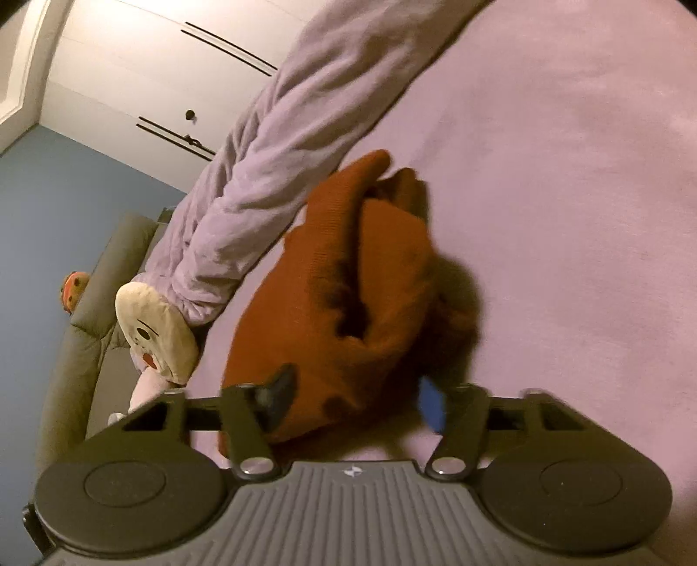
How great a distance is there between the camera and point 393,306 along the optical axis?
0.140 meters

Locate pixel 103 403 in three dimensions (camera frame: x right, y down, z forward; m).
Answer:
(-1.128, 0.492, 1.092)

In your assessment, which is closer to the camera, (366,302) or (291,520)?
(291,520)

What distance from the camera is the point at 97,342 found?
1.199 m

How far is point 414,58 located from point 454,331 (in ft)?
1.153

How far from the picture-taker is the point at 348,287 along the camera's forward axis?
0.157 metres

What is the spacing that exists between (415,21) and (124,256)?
182.2 cm

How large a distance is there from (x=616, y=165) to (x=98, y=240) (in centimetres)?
239.1

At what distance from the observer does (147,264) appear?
40.95 inches

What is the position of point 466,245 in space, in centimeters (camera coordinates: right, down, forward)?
(7.1, -3.1, 19.3)

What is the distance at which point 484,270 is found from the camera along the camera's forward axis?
0.573 ft

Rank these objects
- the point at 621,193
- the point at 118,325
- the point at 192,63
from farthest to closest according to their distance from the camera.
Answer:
the point at 192,63 → the point at 118,325 → the point at 621,193

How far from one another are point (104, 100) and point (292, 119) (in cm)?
238.7

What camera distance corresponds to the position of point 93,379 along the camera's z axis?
110.9 cm

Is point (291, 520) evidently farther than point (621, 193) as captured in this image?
No

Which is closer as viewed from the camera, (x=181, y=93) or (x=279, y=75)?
(x=279, y=75)

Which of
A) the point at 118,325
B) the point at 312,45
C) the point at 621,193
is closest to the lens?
the point at 621,193

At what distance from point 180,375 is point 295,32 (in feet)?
6.444

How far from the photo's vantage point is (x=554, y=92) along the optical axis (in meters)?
0.165

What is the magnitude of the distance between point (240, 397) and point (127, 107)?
8.673 ft

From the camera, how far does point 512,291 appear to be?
0.154 m

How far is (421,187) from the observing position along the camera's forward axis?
257 millimetres

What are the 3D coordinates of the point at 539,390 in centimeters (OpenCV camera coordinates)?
(8.2, 4.2, 12.2)
